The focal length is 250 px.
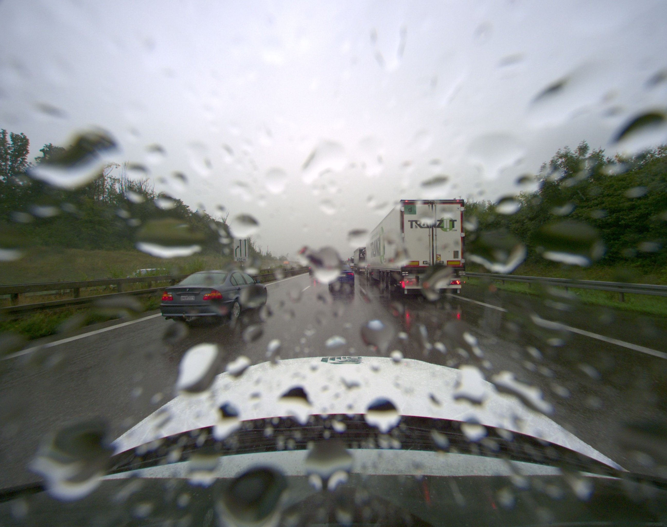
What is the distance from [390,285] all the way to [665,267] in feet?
36.3

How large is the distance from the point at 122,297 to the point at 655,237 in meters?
20.7

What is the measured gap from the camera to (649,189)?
10611mm

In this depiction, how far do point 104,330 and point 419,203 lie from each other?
1064 centimetres

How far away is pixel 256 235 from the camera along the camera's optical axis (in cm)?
2100

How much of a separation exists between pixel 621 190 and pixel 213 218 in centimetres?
2466

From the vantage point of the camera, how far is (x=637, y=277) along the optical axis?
10.9 m

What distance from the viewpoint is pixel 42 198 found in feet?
195

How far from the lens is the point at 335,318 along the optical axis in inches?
613

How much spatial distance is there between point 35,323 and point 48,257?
1498 inches

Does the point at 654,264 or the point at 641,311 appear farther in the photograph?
the point at 654,264

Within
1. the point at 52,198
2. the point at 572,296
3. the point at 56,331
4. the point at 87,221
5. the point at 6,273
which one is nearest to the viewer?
the point at 56,331

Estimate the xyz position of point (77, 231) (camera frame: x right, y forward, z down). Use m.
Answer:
(-53.04, 50.80, -6.06)

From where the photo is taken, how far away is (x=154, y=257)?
2010 inches

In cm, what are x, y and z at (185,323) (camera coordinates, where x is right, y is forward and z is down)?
(-349, 571, 139)

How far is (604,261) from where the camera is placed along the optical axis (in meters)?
12.9

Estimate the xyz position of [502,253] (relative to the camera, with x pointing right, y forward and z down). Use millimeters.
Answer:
(11784, 17898, -596)

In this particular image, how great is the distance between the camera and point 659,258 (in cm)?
1062

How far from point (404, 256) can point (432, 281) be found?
1.49 meters

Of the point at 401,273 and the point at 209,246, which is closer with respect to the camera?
the point at 401,273

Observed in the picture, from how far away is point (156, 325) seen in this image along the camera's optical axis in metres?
5.50

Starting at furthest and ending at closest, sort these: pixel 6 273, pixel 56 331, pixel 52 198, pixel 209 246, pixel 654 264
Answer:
pixel 52 198, pixel 6 273, pixel 209 246, pixel 654 264, pixel 56 331
